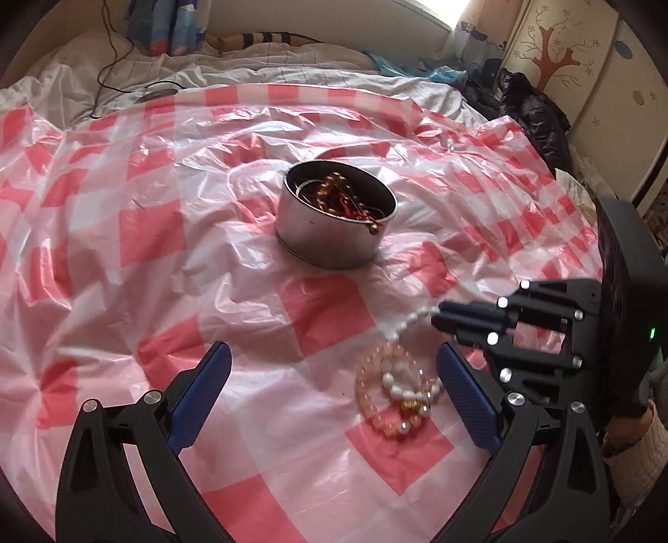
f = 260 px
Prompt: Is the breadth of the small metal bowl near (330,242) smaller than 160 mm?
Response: yes

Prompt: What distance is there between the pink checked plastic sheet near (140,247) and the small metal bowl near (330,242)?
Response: 144 mm

